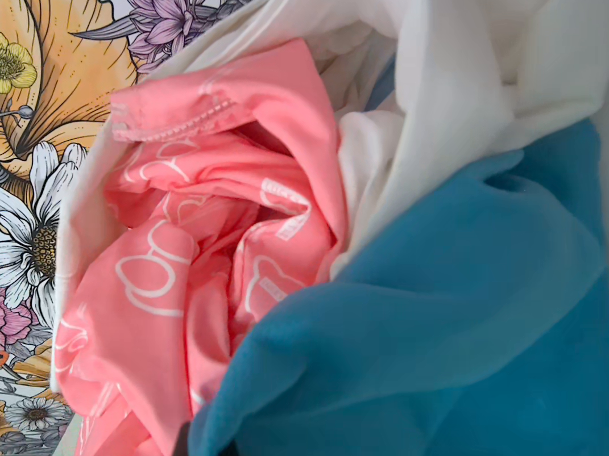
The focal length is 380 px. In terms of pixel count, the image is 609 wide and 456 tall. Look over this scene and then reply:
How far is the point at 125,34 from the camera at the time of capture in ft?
1.201

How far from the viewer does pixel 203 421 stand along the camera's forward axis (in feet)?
0.259

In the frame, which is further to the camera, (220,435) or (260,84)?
(260,84)

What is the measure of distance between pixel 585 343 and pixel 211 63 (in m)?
0.175

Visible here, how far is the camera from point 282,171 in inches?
6.29

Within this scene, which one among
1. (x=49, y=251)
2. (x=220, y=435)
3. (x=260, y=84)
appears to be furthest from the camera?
(x=49, y=251)

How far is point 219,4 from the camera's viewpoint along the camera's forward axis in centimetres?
39.6

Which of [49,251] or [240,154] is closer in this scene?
[240,154]

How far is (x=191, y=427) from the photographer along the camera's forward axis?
0.263 ft

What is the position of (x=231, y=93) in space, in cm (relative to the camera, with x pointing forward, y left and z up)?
(14.4, 2.9, 4.8)

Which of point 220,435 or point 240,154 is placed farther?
point 240,154

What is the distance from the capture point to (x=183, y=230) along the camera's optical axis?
155 millimetres

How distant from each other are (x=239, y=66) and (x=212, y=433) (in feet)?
0.403

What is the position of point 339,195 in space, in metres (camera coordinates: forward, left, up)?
(0.148, -0.011, 0.011)

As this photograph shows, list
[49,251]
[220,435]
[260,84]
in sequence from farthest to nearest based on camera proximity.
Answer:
1. [49,251]
2. [260,84]
3. [220,435]

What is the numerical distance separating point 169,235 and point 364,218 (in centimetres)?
7.6

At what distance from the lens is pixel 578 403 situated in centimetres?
17.3

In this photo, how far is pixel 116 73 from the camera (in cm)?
38.3

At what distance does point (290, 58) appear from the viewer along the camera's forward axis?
6.12 inches

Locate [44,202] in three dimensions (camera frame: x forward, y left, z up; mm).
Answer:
(430, 337, 30)

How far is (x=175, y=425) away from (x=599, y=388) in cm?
15.6

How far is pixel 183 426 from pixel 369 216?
0.087 meters

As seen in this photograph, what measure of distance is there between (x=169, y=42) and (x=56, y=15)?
0.116 metres
